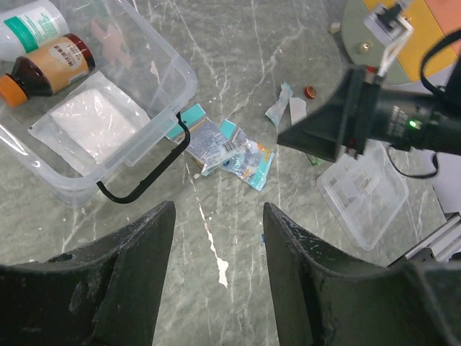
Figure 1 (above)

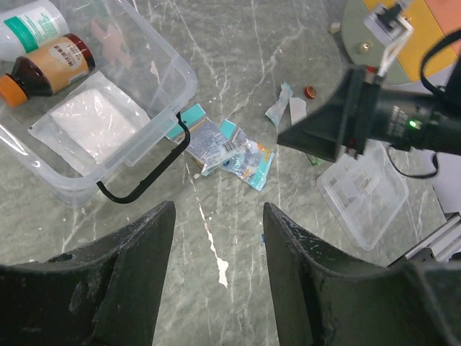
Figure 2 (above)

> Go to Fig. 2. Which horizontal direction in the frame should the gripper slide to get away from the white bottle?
Right
